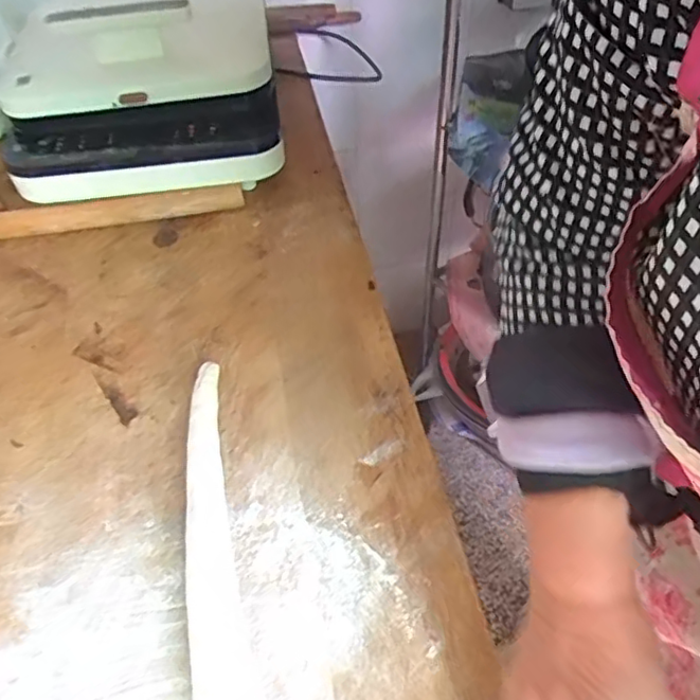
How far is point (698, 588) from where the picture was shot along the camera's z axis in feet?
1.73

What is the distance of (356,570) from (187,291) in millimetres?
328

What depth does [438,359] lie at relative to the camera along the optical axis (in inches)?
51.54

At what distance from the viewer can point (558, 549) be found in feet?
1.18

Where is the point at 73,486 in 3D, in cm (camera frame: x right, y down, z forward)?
(-21.1, 10.5, 50.1)

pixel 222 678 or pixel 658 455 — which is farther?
pixel 222 678

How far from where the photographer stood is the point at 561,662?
34.9 centimetres

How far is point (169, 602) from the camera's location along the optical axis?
0.43 m

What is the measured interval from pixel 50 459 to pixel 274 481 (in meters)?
0.18

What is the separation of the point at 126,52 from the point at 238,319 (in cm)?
32.0

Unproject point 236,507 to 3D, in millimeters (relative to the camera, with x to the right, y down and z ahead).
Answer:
(-82, 115, 475)

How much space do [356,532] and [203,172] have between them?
41.7 cm

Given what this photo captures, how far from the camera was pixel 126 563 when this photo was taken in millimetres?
453

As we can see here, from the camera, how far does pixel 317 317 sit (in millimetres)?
594

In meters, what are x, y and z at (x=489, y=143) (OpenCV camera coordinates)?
(0.194, -0.286, 0.889)

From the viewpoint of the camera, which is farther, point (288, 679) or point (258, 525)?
point (258, 525)

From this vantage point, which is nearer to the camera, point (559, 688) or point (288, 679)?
point (559, 688)

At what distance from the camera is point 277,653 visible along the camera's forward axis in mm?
407

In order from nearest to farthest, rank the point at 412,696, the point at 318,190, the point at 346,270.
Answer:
the point at 412,696, the point at 346,270, the point at 318,190

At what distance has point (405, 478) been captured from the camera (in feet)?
1.57

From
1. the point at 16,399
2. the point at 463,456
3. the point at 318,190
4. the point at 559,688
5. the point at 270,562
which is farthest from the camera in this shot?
the point at 463,456

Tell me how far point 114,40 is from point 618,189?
0.58m

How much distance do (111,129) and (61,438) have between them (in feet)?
1.09
